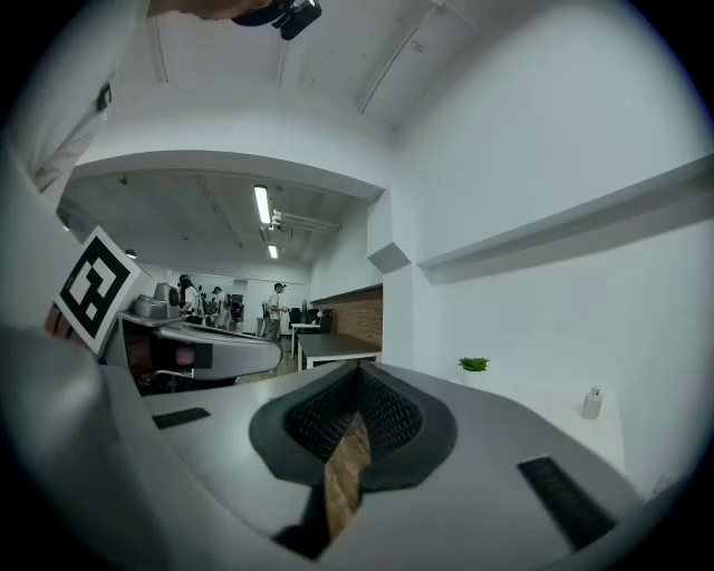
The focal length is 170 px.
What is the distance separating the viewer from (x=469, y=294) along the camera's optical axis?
922mm

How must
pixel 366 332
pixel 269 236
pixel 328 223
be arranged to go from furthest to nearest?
1. pixel 269 236
2. pixel 328 223
3. pixel 366 332

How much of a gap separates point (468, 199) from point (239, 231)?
5730 millimetres

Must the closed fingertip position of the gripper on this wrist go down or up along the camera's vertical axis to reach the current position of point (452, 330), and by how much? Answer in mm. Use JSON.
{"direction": "down", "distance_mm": 264}

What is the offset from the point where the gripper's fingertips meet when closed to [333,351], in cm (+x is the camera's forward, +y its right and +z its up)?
(153.8, -25.4, -65.7)

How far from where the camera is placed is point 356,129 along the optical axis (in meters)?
1.347

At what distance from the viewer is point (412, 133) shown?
1253mm

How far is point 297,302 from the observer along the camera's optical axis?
18.109 feet

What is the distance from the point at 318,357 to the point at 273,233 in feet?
12.151

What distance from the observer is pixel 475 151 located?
705 mm

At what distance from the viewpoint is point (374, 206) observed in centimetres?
149.1

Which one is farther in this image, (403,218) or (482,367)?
(403,218)

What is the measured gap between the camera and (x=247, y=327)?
499.3cm

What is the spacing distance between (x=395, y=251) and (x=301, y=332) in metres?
3.397

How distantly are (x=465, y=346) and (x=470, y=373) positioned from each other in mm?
264

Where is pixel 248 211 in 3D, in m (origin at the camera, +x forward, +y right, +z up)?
(3.531, -2.702, 1.747)

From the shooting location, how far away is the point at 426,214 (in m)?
1.099

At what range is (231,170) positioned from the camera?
3.438 ft

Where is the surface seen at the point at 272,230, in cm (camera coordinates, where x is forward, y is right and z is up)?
(379.7, -210.9, 128.6)

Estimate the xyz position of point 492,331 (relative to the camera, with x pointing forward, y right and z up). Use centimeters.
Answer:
(75.3, 72.2, -26.6)

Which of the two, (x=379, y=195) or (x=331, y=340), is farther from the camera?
(x=331, y=340)

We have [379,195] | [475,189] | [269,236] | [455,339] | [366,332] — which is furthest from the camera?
[269,236]

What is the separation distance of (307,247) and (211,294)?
3858 mm

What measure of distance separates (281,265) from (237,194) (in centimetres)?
299.8

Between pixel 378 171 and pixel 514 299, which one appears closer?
pixel 514 299

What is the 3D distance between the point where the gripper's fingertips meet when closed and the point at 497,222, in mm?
908

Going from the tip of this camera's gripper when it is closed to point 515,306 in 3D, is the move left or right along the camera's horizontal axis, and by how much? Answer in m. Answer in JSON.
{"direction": "right", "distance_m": 0.787}
